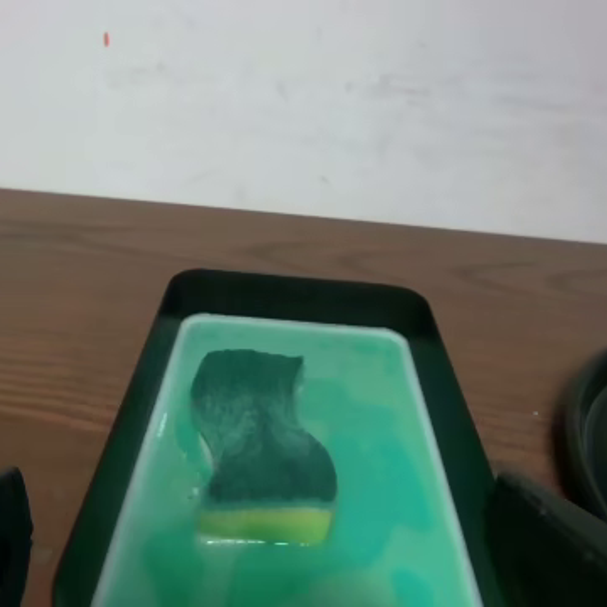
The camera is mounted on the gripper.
Question: sideways offset the dish seen at 408,420 vs gripper
Report lengths in inches.
Answer: Right by 3.7 in.

Question: How deep is the dish seen at 408,420 relative to the fingertips, in the gripper's pointing direction in inches?
Answer: Approx. 8.0 in.

